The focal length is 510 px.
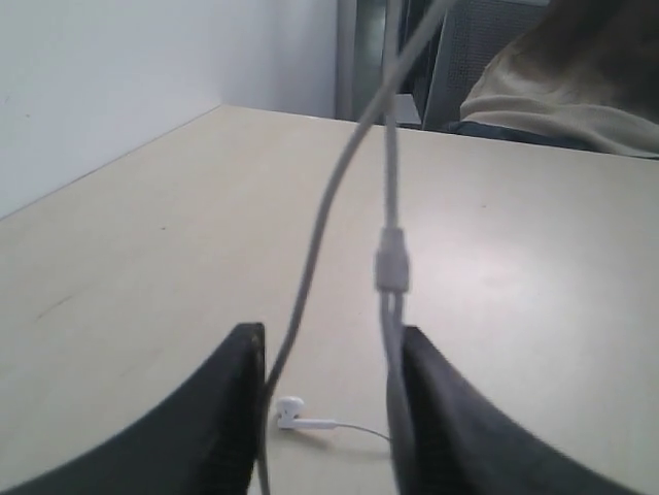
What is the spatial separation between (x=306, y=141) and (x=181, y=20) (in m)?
0.22

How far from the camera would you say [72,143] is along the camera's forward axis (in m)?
0.53

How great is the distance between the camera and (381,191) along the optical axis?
1.742ft

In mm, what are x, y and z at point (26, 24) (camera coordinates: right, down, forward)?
(-269, -178, 456)

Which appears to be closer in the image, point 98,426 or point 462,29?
point 98,426

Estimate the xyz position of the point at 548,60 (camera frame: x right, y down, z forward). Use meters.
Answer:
(0.393, -0.292, 0.910)

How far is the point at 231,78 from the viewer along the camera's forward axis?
2.606 feet

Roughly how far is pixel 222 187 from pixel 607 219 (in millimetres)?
380

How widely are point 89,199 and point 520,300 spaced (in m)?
0.41

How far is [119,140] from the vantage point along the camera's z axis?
59.5cm

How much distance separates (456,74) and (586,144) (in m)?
0.43

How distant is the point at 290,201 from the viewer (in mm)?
507

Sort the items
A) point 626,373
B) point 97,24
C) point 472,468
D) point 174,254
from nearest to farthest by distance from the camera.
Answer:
point 472,468 → point 626,373 → point 174,254 → point 97,24

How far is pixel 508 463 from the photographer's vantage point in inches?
2.60

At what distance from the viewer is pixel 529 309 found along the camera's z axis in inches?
14.45

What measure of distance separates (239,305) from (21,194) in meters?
0.27

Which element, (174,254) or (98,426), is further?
(174,254)

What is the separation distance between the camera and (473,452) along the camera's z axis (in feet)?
0.23

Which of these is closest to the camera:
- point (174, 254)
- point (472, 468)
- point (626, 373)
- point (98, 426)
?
point (472, 468)

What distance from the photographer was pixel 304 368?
0.31 meters

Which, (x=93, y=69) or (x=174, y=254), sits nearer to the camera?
(x=174, y=254)

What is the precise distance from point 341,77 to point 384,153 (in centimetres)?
67.6

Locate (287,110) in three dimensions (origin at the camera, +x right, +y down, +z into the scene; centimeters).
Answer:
(-8.0, -22.8, 101.6)
